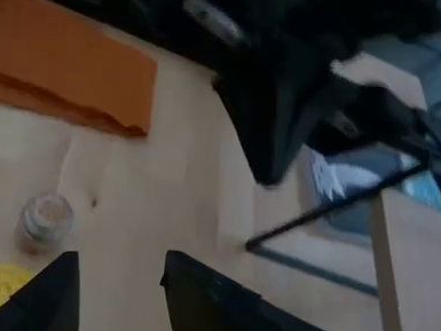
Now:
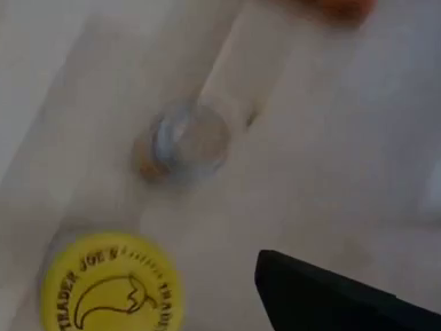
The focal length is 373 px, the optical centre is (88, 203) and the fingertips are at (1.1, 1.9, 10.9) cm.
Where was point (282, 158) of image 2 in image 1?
[119, 224]
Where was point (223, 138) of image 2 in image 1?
[65, 209]
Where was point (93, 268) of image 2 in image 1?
out of view
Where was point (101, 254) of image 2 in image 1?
out of view
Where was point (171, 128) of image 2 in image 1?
[31, 208]
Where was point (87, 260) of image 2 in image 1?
out of view
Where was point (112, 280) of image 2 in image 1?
out of view
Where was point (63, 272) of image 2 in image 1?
out of view
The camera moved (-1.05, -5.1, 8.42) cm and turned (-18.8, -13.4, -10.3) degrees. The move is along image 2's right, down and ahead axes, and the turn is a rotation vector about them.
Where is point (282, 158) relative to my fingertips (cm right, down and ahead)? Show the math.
Match in image 1: (119, 224)
Lens distortion: small
Without the rotation = (119, 224) rotated by (18.8, 13.4, 10.3) degrees = (220, 111)
Parallax in x = 220 - 282 = -62 px
Pixels from centre = 220 - 88 = 132 px
Depth = (focal length * move right - pixels from centre * move ahead) / parallax = (373 * (-1.05) - 132 * 8.42) / (-62) = (-391.65 - 1111.44) / (-62) = -1503.09 / (-62) = 24.2 cm
Right of the camera = (x - centre x) * depth / focal length = (282 - 88) * 24.2 / 373 = 12.6 cm
Down from the camera = (y - centre y) * depth / focal length = (158 - 203) * 24.2 / 373 = -2.9 cm
From the fingertips = (right, down, depth) - fingertips = (12.6, -2.9, 24.2) - (1.1, 1.9, 10.9) = (11.5, -4.8, 13.3) cm
Is that point where the fingertips would close? no
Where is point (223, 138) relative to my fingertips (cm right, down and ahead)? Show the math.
Match in image 1: (65, 209)
Lens distortion: small
Without the rotation = (65, 209) rotated by (18.8, 13.4, 10.3) degrees = (165, 86)
Parallax in x = 165 - 223 = -58 px
Pixels from centre = 165 - 88 = 77 px
Depth = (focal length * move right - pixels from centre * move ahead) / parallax = (373 * (-1.05) - 77 * 8.42) / (-58) = (-391.65 - 648.34) / (-58) = -1039.99 / (-58) = 17.9 cm
Right of the camera = (x - centre x) * depth / focal length = (223 - 88) * 17.9 / 373 = 6.5 cm
Down from the camera = (y - centre y) * depth / focal length = (138 - 203) * 17.9 / 373 = -3.1 cm
From the fingertips = (right, down, depth) - fingertips = (6.5, -3.1, 17.9) - (1.1, 1.9, 10.9) = (5.4, -5.0, 7.0) cm
Is that point where the fingertips would close? no
